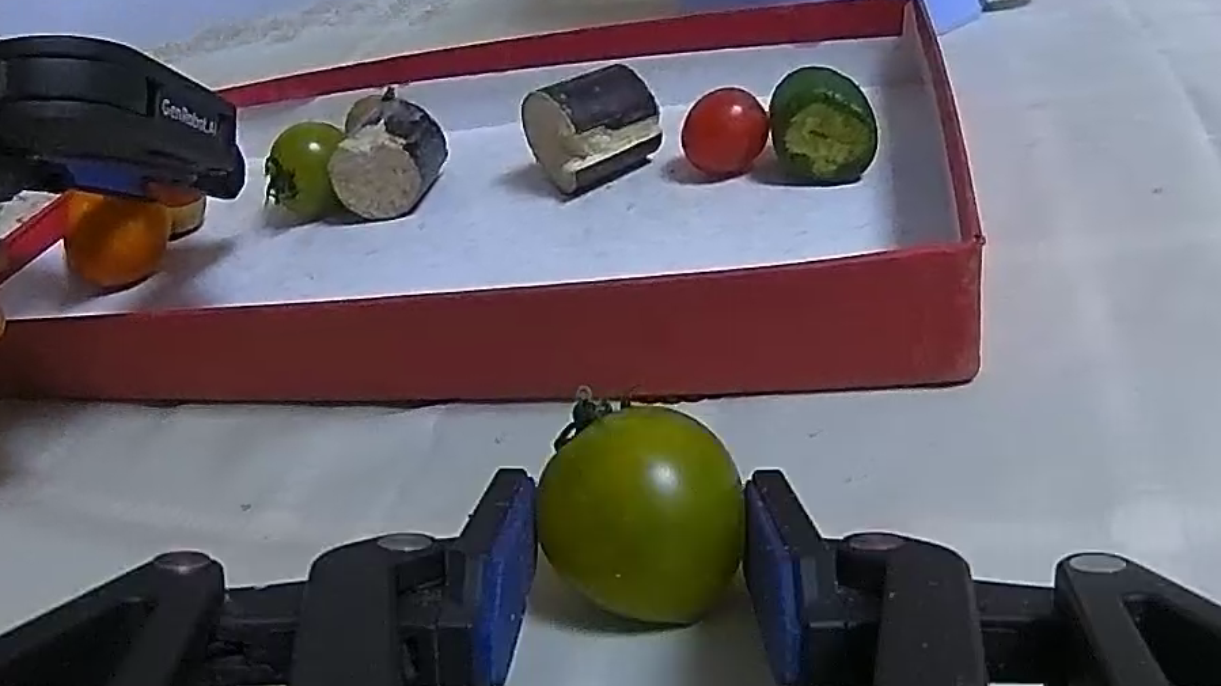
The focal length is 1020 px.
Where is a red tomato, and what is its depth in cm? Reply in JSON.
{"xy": [727, 128], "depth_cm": 30.9}
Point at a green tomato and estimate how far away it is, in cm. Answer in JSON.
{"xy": [644, 496], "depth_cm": 13.4}
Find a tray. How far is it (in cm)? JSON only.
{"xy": [666, 281], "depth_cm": 20.6}
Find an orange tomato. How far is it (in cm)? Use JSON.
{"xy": [116, 238], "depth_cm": 32.7}
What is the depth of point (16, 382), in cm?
27.0
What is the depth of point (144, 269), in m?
0.338
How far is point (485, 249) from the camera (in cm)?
30.8
